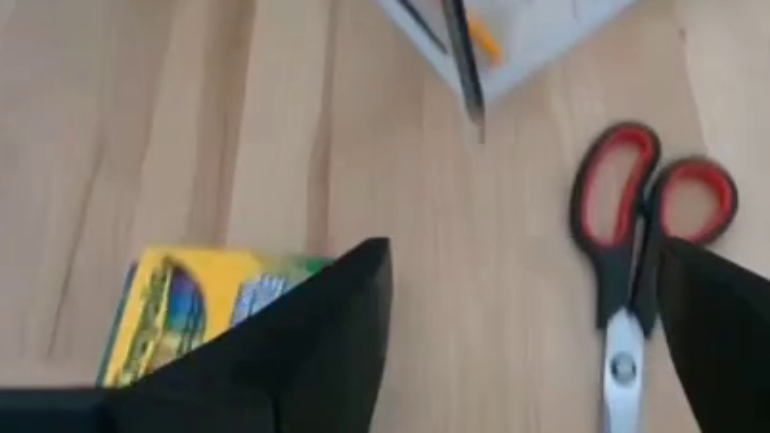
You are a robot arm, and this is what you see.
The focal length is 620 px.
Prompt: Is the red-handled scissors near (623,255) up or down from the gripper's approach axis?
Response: down

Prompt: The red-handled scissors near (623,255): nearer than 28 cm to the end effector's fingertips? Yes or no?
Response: yes

